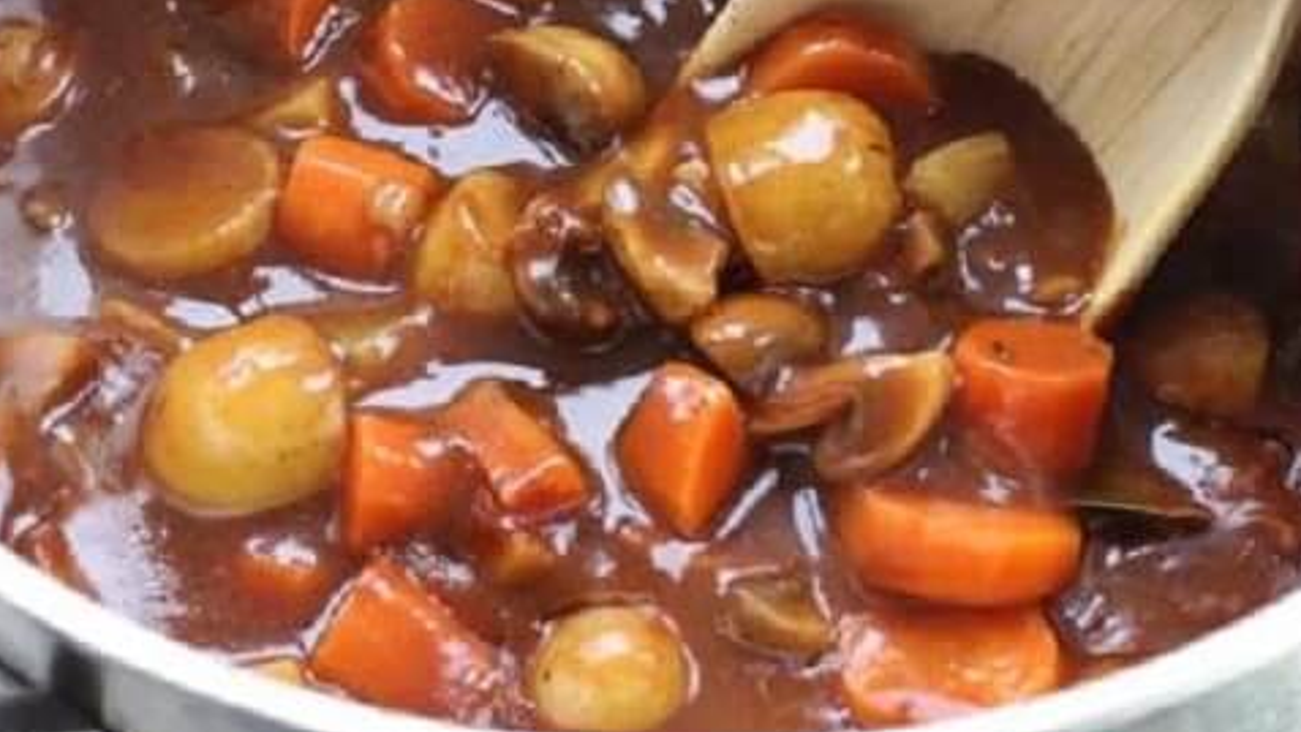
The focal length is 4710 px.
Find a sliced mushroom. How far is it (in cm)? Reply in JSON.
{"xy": [665, 221], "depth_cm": 69.6}
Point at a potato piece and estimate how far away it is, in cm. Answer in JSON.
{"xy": [249, 417], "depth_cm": 66.4}
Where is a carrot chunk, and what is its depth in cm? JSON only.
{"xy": [956, 548], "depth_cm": 65.9}
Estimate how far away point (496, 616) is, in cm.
65.9
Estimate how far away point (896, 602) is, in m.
0.66
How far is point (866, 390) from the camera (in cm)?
67.9
